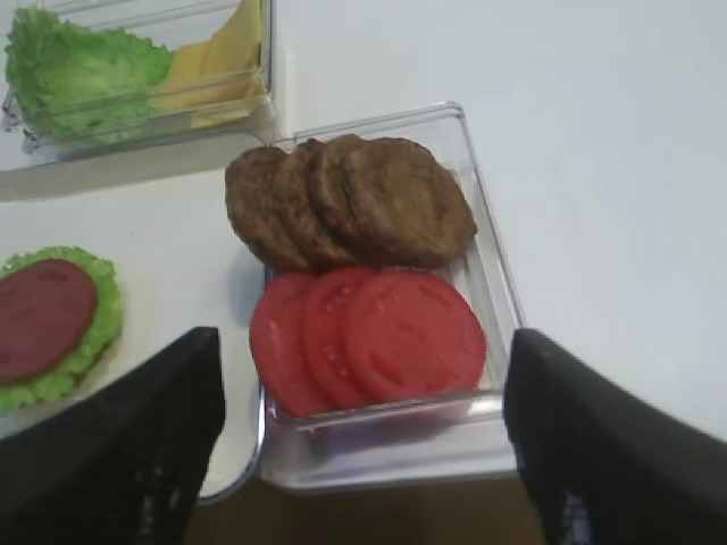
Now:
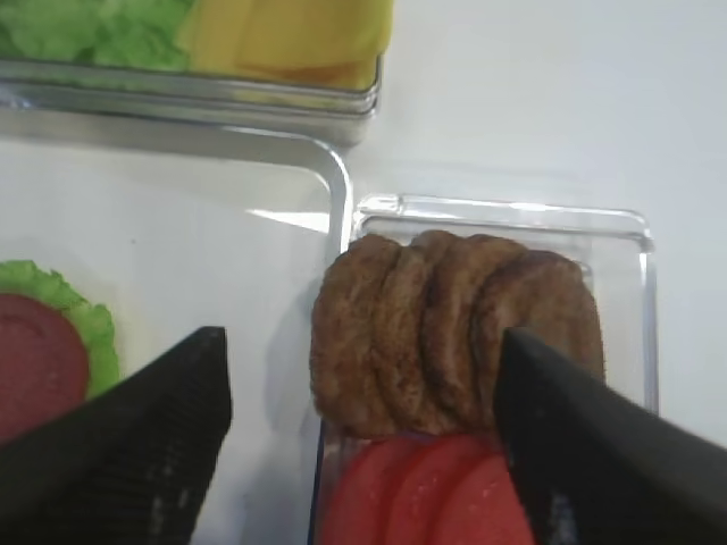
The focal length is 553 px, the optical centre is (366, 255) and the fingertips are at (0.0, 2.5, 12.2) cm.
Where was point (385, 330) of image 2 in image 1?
[280, 185]
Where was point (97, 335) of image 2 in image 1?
[102, 276]
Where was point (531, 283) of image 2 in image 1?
[378, 145]
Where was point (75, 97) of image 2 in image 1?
[87, 141]
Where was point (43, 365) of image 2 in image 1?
[65, 297]
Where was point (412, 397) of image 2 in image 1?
[307, 224]
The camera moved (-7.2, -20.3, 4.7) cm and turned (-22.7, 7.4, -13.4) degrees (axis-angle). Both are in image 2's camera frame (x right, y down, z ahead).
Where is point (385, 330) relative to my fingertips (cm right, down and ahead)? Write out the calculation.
In image 1: (280, 185)
Lens distortion: small
Corrected for the turn = (280, 185) rotated by (22.7, -7.4, 13.4) degrees = (236, -100)
Parallax in y = -100 − 330 = -430 px
Pixels from centre = -100 − 255 = -355 px
Depth = (focal length × move down − pixels from centre × move ahead) ÷ parallax = (553 × (-20.3) − (-355) × 4.7) ÷ (-430) = (-11225.9 − (-1668.5)) ÷ (-430) = -9557.4 ÷ (-430) = 22.2 cm
Right of the camera = (x − centre x) × depth ÷ focal length = (385 − 366) × 22.2 ÷ 553 = 0.8 cm
Down from the camera = (y − centre y) × depth ÷ focal length = (330 − 255) × 22.2 ÷ 553 = 3.0 cm
Offset = (right, down, depth) − fingertips = (0.8, 3.0, 22.2) − (0.0, 2.5, 12.2) = (0.8, 0.5, 10.0) cm
Between the fingers? no
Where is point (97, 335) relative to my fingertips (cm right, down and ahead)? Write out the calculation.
In image 1: (102, 276)
Lens distortion: small
Corrected for the turn = (102, 276) rotated by (22.7, -7.4, 13.4) degrees = (8, -43)
Parallax in y = -43 − 335 = -378 px
Pixels from centre = -43 − 255 = -298 px
Depth = (focal length × move down − pixels from centre × move ahead) ÷ parallax = (553 × (-20.3) − (-298) × 4.7) ÷ (-378) = (-11225.9 − (-1400.6)) ÷ (-378) = -9825.3 ÷ (-378) = 26.0 cm
Right of the camera = (x − centre x) × depth ÷ focal length = (97 − 366) × 26.0 ÷ 553 = -12.6 cm
Down from the camera = (y − centre y) × depth ÷ focal length = (335 − 255) × 26.0 ÷ 553 = 3.8 cm
Offset = (right, down, depth) − fingertips = (-12.6, 3.8, 26.0) − (0.0, 2.5, 12.2) = (-12.6, 1.3, 13.8) cm
Between the fingers? no
